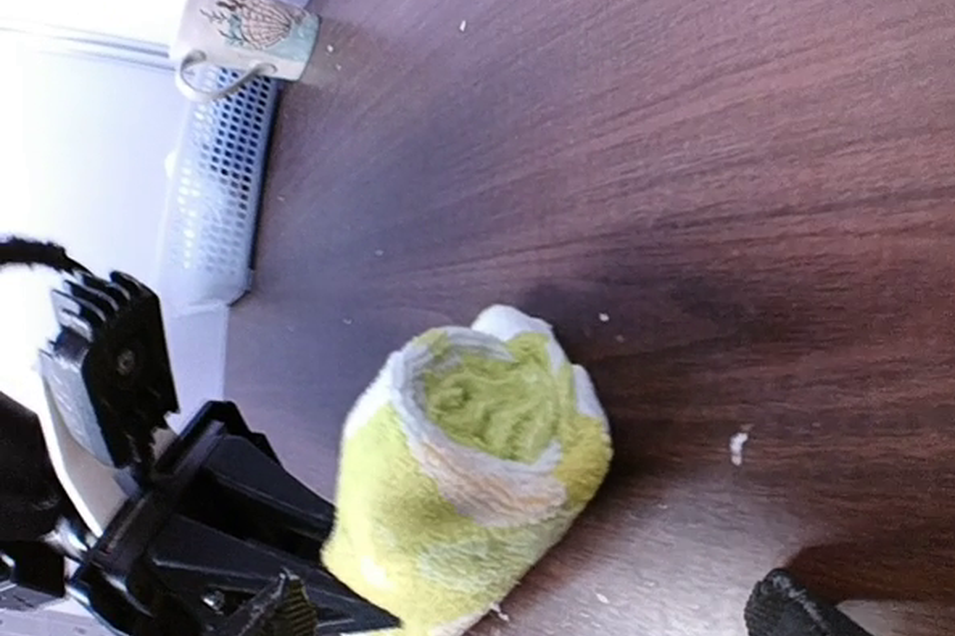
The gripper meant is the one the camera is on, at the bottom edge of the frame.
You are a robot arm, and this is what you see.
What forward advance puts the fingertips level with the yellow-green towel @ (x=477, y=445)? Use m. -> Approximately 0.035 m.
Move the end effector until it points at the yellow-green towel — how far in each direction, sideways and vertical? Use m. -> Left 0.012 m and up 0.014 m.
